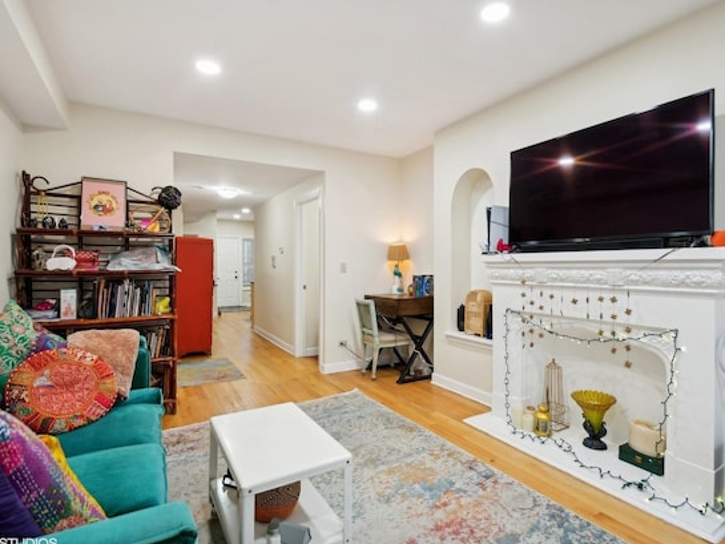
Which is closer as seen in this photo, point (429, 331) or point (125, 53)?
point (125, 53)

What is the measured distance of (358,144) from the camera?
14.2 feet

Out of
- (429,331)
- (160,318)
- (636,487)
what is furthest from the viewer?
(429,331)

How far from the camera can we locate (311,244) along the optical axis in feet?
18.4

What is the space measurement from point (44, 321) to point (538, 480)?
3.32 m

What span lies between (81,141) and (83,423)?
2.51 m

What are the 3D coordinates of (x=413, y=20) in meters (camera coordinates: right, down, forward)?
(0.28, -1.36, 2.18)

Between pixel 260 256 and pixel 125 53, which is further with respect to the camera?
pixel 260 256

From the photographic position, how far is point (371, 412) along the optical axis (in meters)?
3.19

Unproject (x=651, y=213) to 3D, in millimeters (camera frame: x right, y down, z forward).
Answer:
(1535, -311, 2097)

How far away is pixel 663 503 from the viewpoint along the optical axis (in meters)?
1.90

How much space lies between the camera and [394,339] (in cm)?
423

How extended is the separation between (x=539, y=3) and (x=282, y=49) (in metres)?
1.46

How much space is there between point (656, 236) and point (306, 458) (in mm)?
2019

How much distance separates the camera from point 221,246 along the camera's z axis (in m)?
10.4

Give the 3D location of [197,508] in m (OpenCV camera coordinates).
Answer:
(-0.80, 1.16, 1.99)

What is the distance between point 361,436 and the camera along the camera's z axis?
277 cm

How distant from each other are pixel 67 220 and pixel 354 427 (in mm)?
2794

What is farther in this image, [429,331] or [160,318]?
[429,331]

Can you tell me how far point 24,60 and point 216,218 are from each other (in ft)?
23.2

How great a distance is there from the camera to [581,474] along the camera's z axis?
86.1 inches

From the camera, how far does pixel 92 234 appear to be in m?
3.12

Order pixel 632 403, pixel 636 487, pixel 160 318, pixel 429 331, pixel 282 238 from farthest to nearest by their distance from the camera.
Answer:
1. pixel 282 238
2. pixel 429 331
3. pixel 160 318
4. pixel 632 403
5. pixel 636 487
